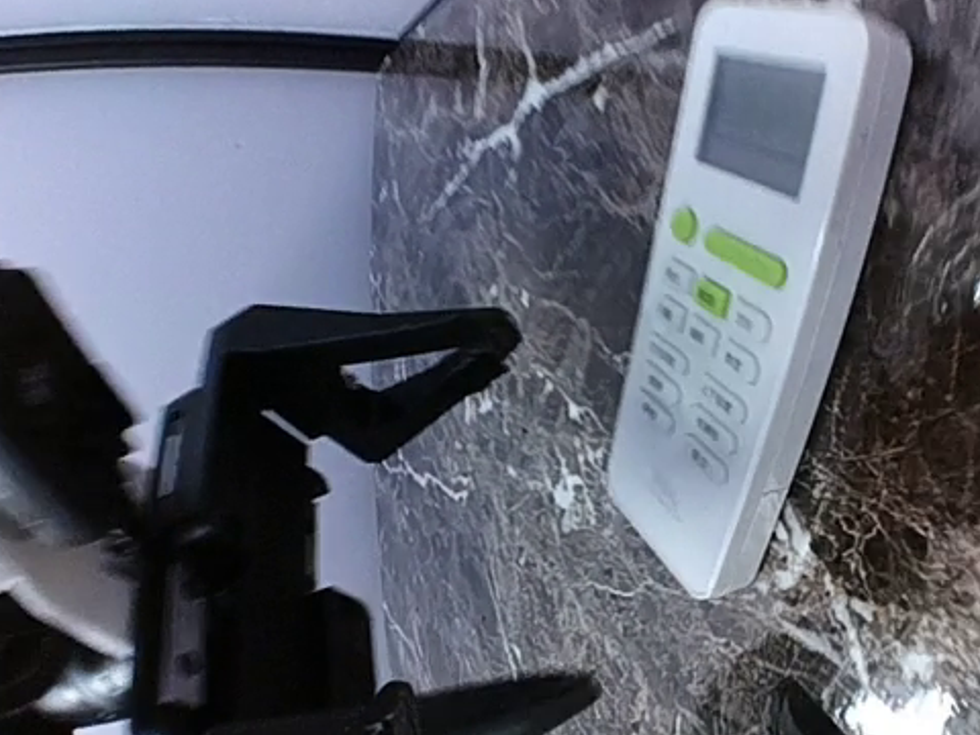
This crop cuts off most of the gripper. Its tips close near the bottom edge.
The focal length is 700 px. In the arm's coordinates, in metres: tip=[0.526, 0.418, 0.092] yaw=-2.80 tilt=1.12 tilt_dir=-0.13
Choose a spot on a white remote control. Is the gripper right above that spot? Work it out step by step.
White remote control: at (795, 84)
Going straight down, the gripper lands at: (902, 609)
Gap right in the image ≈ -0.012 m
Gap up in the image ≈ 0.105 m
Image right, in the arm's axes = (cos(yaw), sin(yaw)) = (cos(-2.80), sin(-2.80)) = (-0.942, -0.335)
Image up, in the arm's axes = (-sin(yaw), cos(yaw)) = (0.335, -0.942)
Move = gap right × image right + gap up × image up = -0.012 × (-0.942, -0.335) + 0.105 × (0.335, -0.942) = (0.046, -0.095) m
Target = tip + move = (0.526, 0.418) + (0.046, -0.095) = (0.572, 0.323) m
Length of the move = √(0.046² + (-0.095)²) = 0.106 m
Lined up (within 0.02 m)? 0.106 ≥ 0.02, so no
